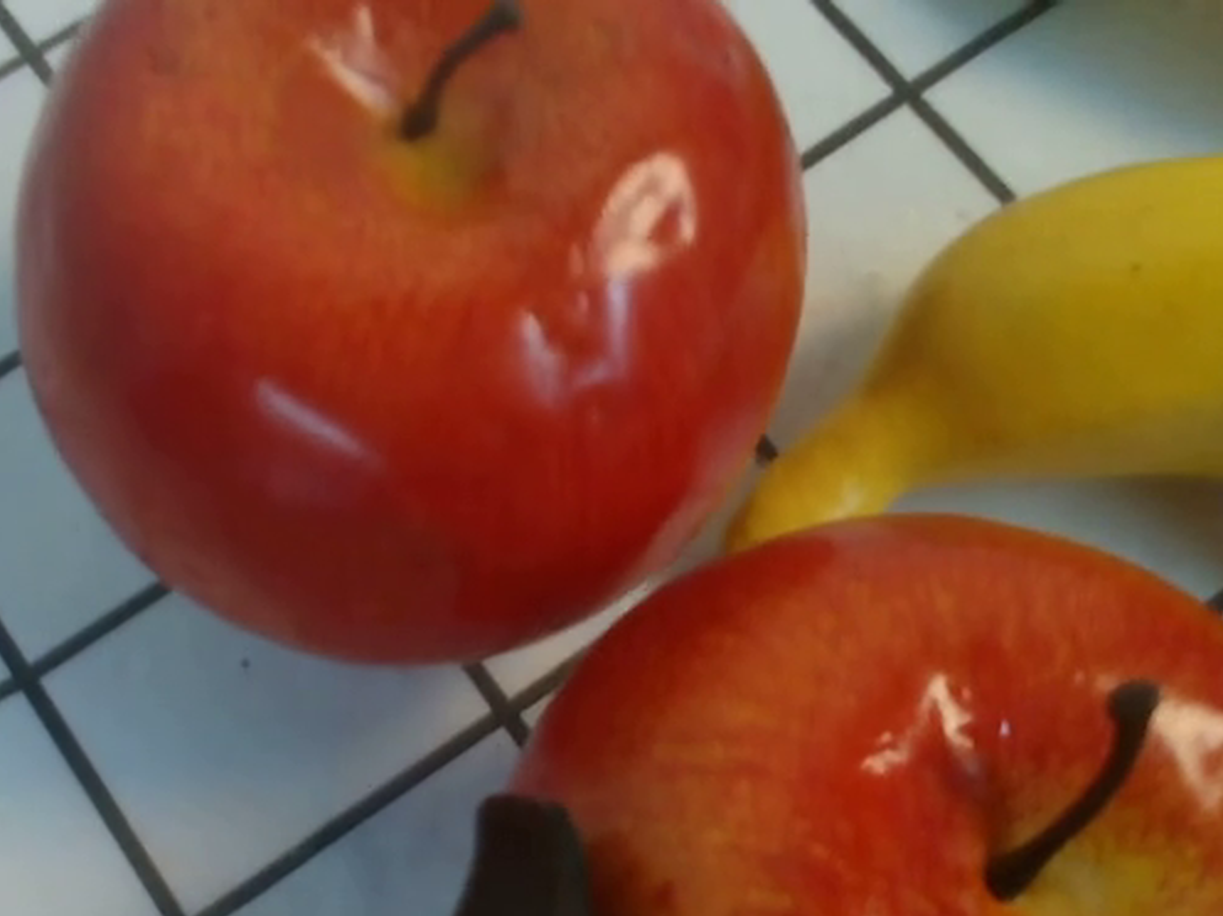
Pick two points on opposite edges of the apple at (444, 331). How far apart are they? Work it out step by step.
True span ≈ 7.4 cm
Opposite edges: (20, 331), (793, 331)
Span in the image = 793 - 20 = 773 px
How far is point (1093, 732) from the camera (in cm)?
10.2
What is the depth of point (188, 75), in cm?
12.9
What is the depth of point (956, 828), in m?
0.100
